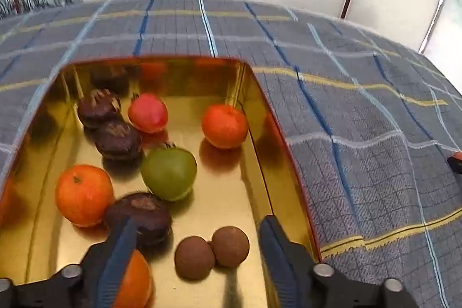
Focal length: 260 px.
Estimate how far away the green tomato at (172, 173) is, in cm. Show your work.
Actual size: about 3.7 cm
Edge pixels: (141, 163), (194, 181)
Size in pixels = sqrt((194 - 141)^2 + (181 - 163)^2) = 56 px
Distance from the camera = focal length * actual size / size in pixels = 260 * 3.7 / 56 = 17.2 cm
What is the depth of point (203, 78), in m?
0.240
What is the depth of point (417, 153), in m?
0.236
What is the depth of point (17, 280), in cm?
11.4
